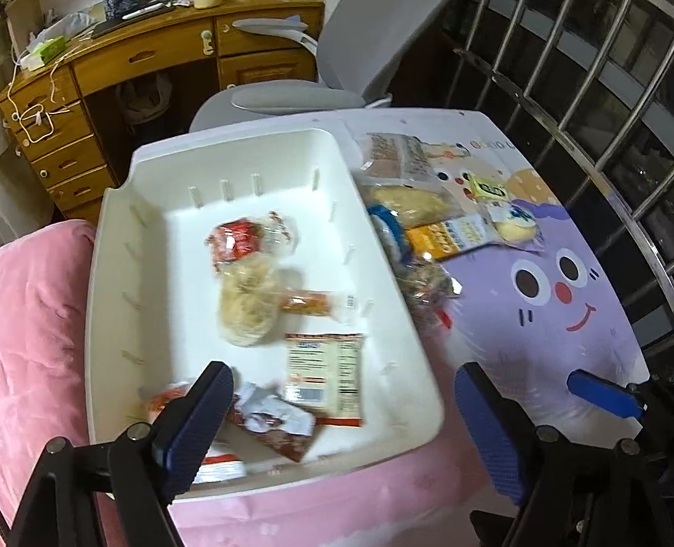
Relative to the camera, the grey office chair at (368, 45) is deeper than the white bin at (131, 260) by 28.5 cm.
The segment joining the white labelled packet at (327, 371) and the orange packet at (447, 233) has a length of 20.9 cm.
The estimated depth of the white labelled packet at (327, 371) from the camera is 27.1 cm.
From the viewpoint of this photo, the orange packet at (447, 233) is 36.0 cm away.
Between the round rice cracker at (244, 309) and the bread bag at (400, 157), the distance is 25.2 cm.
